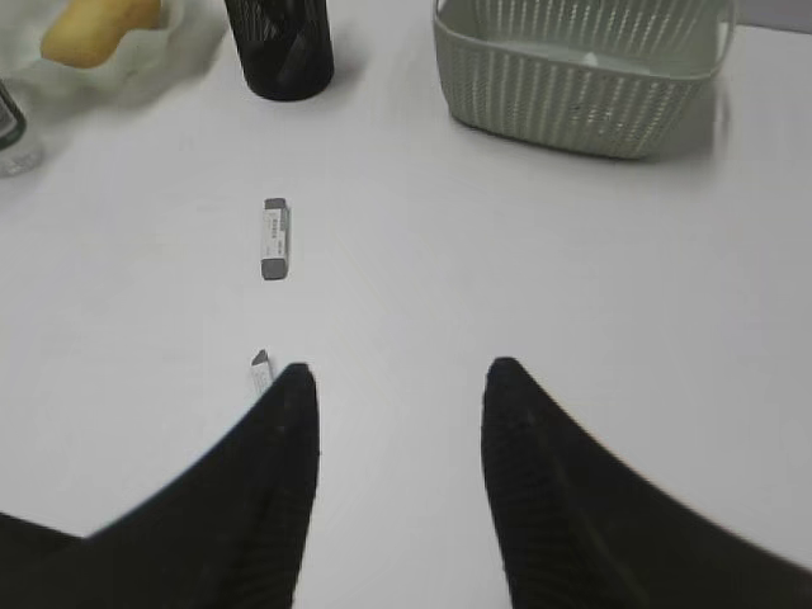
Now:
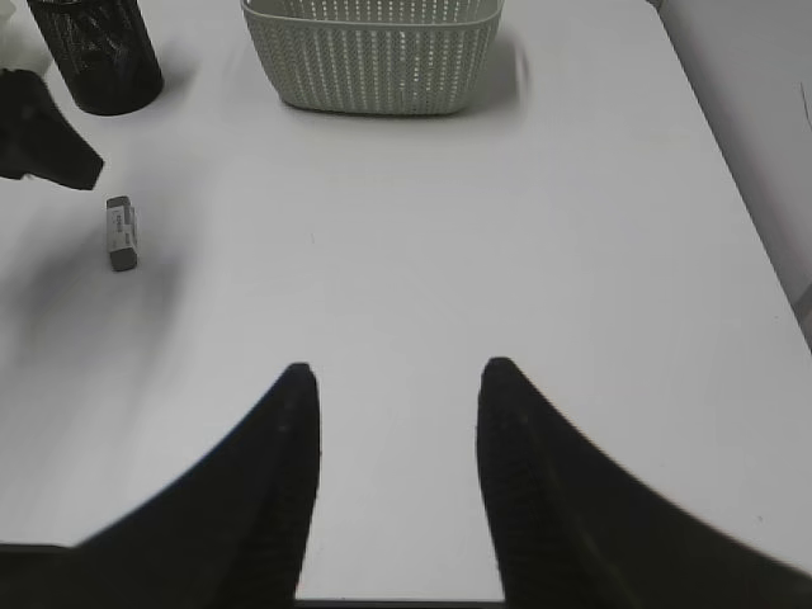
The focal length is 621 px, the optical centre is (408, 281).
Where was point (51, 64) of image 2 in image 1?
[227, 36]
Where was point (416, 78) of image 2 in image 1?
[602, 119]
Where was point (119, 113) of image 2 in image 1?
[285, 100]
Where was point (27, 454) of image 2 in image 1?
[159, 463]
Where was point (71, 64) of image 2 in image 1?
[249, 42]
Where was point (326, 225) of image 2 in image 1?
[478, 269]
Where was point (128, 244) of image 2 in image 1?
[281, 253]
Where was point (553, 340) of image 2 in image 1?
[712, 464]
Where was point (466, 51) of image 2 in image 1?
[672, 102]
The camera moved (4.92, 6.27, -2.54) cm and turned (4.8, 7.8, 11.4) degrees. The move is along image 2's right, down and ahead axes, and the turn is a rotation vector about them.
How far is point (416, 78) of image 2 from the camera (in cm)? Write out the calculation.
Same point in image 1: (602, 119)
Lens distortion: small
Corrected for the turn = (602, 119) rotated by (-4.8, -7.8, -11.4) degrees = (481, 152)
Disparity in y = 152 − 78 = 74 px
Pixels from centre = 152 − 281 = -129 px
Depth = (focal length × move down − pixels from centre × move ahead) ÷ disparity = (621 × 6.27 − (-129) × (-2.54)) ÷ 74 = (3893.67 − 327.66) ÷ 74 = 3566.01 ÷ 74 = 48.2 cm
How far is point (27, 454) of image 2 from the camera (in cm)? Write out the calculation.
Same point in image 1: (159, 463)
Lens distortion: small
Corrected for the turn = (159, 463) rotated by (-4.8, -7.8, -11.4) degrees = (96, 595)
Disparity in y = 595 − 454 = 141 px
Pixels from centre = 595 − 281 = 314 px
Depth = (focal length × move down − pixels from centre × move ahead) ÷ disparity = (621 × 6.27 − 314 × (-2.54)) ÷ 141 = (3893.67 − (-797.56)) ÷ 141 = 4691.23 ÷ 141 = 33.3 cm
